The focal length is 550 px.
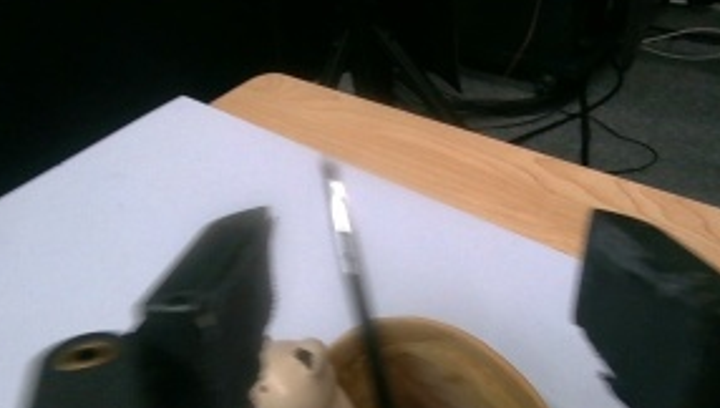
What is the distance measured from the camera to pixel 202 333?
0.063 m

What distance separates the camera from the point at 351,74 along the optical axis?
1474 millimetres

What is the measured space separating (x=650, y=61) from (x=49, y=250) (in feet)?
5.665

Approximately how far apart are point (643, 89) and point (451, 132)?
4.440ft

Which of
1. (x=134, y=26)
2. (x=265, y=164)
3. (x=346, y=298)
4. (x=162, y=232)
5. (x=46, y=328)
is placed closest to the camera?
(x=346, y=298)

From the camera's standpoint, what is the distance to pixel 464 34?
1.583 meters

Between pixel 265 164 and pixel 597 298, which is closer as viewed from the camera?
pixel 597 298

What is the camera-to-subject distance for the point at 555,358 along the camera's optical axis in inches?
9.32

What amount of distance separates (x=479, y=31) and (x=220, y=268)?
1592mm

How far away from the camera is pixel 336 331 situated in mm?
271

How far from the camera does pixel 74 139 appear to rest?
0.976m

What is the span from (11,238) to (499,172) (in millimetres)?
346

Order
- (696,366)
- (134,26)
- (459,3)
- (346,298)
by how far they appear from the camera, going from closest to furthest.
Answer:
(696,366)
(346,298)
(134,26)
(459,3)

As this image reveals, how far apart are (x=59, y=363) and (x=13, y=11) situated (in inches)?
39.03

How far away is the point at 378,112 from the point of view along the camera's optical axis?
1.547 feet

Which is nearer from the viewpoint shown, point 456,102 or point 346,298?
point 346,298

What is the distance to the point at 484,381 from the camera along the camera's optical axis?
0.541ft

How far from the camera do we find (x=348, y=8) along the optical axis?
1.358 m

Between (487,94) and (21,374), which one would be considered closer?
(21,374)

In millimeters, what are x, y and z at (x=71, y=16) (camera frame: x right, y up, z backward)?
(-480, 312, -928)

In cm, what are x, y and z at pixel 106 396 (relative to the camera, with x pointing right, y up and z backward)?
(-2.6, -2.0, -5.5)

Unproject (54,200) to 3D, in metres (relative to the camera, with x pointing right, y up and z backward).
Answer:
(-0.231, 0.003, -0.416)

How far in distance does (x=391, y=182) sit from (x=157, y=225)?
162mm
